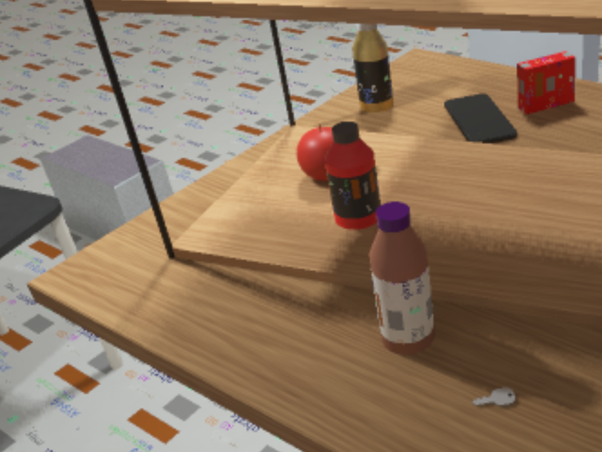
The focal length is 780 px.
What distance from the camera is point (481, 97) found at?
3.797 feet

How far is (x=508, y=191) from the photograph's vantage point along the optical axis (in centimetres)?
92.0

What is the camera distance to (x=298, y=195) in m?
0.994

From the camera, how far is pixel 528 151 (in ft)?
3.251

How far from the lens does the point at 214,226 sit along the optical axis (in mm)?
965

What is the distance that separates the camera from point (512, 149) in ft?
3.286

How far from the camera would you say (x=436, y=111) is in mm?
1158

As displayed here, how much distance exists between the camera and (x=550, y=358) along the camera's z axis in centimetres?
69.9

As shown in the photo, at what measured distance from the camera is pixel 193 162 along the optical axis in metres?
2.768
